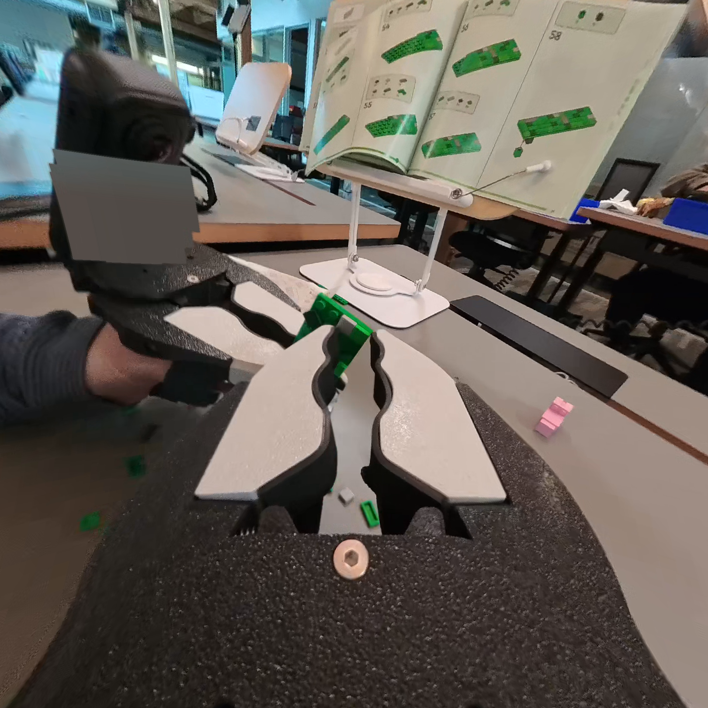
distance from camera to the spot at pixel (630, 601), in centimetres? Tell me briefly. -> The spot at pixel (630, 601) sits 18.6 cm from the camera.
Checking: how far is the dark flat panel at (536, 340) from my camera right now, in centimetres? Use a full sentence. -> In this image, the depth of the dark flat panel at (536, 340) is roughly 45.2 cm.
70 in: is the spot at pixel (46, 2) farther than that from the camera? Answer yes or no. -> Yes
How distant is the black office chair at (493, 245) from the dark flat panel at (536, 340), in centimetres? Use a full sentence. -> The straight-line distance between the dark flat panel at (536, 340) and the black office chair at (493, 245) is 198.7 cm.
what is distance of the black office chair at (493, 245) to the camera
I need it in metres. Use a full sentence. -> In camera coordinates, the black office chair at (493, 245) has a depth of 2.138 m.
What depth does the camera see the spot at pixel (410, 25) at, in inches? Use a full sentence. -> Along the camera's viewing axis, the spot at pixel (410, 25) is 12.8 in out.
